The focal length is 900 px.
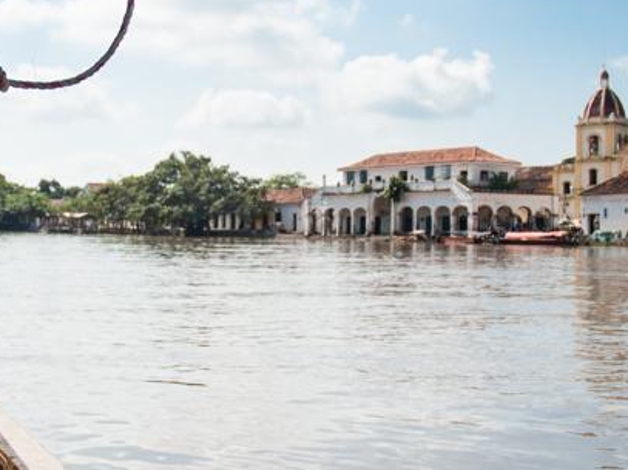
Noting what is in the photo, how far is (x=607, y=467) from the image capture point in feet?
23.7

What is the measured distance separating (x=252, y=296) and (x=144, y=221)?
5463 centimetres

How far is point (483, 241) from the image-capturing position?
2364 inches

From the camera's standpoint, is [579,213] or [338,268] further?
[579,213]

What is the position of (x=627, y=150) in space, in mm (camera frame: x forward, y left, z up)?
(67260, -21817, 6124)

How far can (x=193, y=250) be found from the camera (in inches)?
1886

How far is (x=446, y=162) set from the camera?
225 feet

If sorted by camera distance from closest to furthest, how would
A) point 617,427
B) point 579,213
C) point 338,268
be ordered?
point 617,427 → point 338,268 → point 579,213

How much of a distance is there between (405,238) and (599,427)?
5821 cm

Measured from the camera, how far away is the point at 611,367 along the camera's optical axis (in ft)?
38.5

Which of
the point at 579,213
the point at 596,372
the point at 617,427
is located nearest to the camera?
the point at 617,427

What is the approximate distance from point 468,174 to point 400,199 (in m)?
5.16

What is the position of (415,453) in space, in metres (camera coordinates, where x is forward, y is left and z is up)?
(7.44, -0.78, -1.72)

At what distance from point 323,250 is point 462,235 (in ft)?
60.2

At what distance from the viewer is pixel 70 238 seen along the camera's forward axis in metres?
73.0

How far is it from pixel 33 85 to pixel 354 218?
69.6 meters

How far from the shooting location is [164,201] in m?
71.1

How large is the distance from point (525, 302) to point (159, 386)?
11.8 m

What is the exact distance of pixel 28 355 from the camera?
12054 millimetres

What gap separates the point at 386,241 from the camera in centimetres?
6524

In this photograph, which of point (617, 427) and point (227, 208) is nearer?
point (617, 427)

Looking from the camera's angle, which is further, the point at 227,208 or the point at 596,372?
the point at 227,208

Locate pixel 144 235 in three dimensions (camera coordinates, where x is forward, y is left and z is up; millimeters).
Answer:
(76015, 14468, -7)
